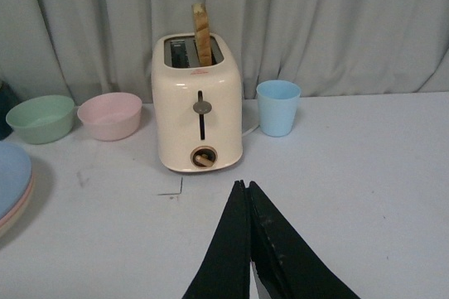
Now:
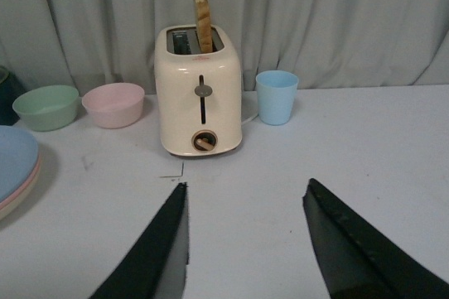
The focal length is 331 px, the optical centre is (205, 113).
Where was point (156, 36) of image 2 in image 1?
[153, 45]
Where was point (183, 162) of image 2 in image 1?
[182, 178]
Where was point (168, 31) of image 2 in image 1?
[166, 41]
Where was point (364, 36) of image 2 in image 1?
[367, 43]
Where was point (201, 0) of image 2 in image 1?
[200, 10]
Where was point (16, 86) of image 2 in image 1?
[9, 96]
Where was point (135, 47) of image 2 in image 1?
[132, 56]
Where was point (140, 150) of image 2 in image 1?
[137, 164]
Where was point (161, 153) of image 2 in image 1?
[159, 168]
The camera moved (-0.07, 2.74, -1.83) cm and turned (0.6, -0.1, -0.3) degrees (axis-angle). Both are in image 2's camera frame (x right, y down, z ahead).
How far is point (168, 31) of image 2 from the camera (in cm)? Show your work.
Match in image 1: (166, 41)
Lens distortion: small
With the camera's turn undone = (166, 41) rotated by (-0.6, 0.1, 0.3) degrees = (167, 44)
Shift in y = 44 - 31 = 13 px
Pixels from centre = 44 - 113 = -69 px
Depth = (focal length * move down - pixels from centre * move ahead) / shift = (331 * 2.74 - (-69) * (-1.83)) / 13 = (906.94 - 126.27) / 13 = 780.67 / 13 = 60.1 cm
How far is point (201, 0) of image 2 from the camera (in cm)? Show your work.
Match in image 1: (200, 10)
Lens distortion: small
With the camera's turn undone = (200, 10) rotated by (-0.6, 0.1, 0.3) degrees = (201, 14)
Shift in y = 14 - 0 = 14 px
Pixels from centre = 14 - 113 = -99 px
Depth = (focal length * move down - pixels from centre * move ahead) / shift = (331 * 2.74 - (-99) * (-1.83)) / 14 = (906.94 - 181.17) / 14 = 725.77 / 14 = 51.8 cm
